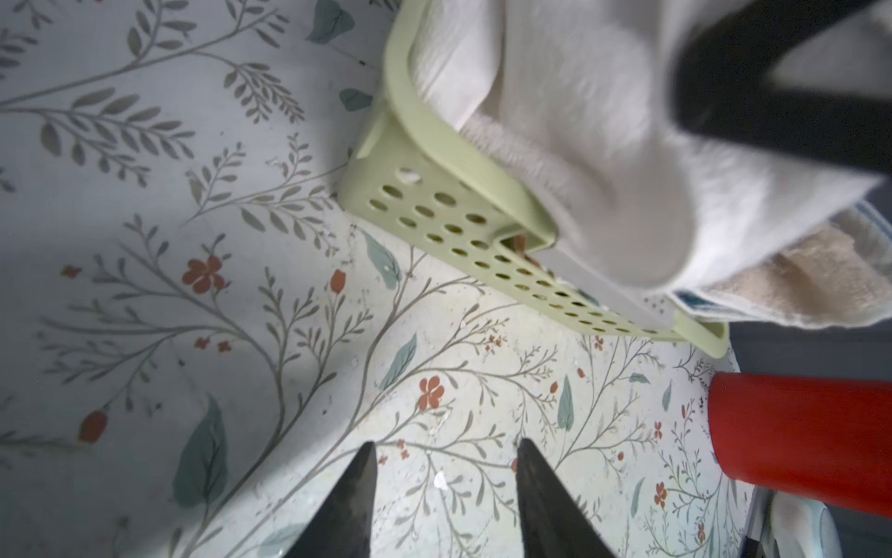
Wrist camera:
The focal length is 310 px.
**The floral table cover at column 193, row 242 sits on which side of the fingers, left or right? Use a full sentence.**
Relative to my fingers, the floral table cover at column 193, row 242 is on my left.

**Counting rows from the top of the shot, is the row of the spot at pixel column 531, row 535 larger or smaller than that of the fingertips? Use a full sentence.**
The row number is larger for the spot at pixel column 531, row 535.

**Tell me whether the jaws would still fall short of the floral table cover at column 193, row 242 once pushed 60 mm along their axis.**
Nope

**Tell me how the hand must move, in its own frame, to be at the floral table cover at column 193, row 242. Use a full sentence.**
The fingertips will meet the floral table cover at column 193, row 242 after a gripper-frame move of 91 mm left, 48 mm up and 48 mm forward.

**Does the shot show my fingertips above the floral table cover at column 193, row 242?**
Nope.

